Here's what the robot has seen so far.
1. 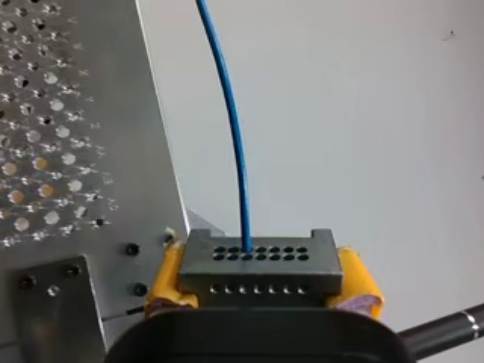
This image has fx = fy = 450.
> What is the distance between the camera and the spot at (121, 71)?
approximately 35.4 centimetres
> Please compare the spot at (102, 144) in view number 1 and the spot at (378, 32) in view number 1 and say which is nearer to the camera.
the spot at (102, 144) in view number 1
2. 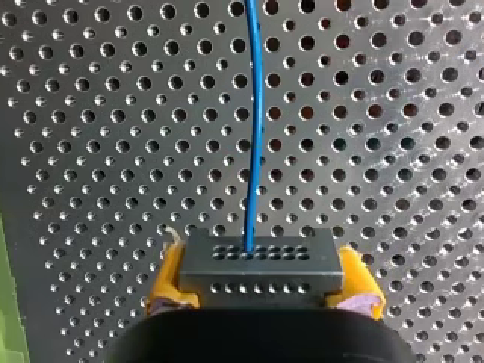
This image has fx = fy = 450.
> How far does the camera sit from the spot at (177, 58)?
approximately 27.8 centimetres
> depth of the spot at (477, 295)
approximately 30.3 centimetres
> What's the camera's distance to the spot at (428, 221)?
approximately 29.1 centimetres
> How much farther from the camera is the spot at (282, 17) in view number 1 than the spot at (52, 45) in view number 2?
48.5 centimetres
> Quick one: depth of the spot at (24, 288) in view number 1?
approximately 32.0 centimetres
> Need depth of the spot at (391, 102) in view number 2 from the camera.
approximately 26.9 centimetres
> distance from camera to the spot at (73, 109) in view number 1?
approximately 34.2 centimetres
